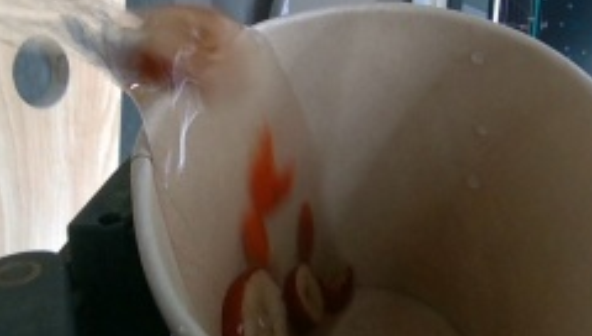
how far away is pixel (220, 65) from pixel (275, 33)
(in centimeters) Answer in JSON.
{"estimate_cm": 1.3}
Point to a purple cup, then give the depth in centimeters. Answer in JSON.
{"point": null, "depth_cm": null}
